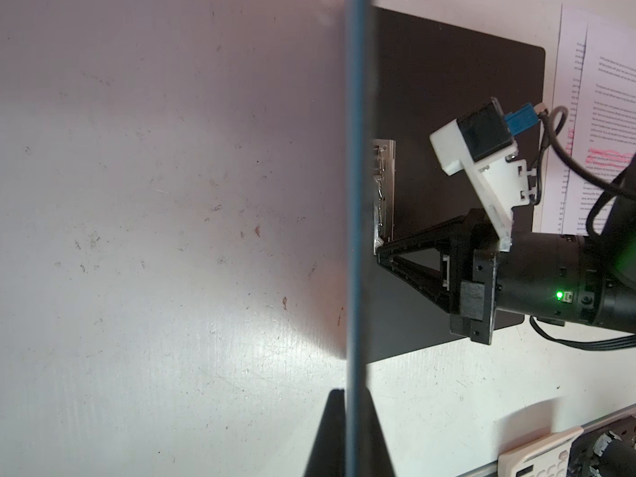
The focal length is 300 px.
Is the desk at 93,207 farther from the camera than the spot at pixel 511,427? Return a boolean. false
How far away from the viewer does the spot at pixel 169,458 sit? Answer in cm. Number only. 25.5
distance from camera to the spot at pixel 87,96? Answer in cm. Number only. 20.9
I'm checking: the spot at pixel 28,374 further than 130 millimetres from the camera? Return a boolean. true
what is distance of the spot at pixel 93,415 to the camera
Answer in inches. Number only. 9.2
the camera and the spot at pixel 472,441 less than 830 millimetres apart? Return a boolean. true
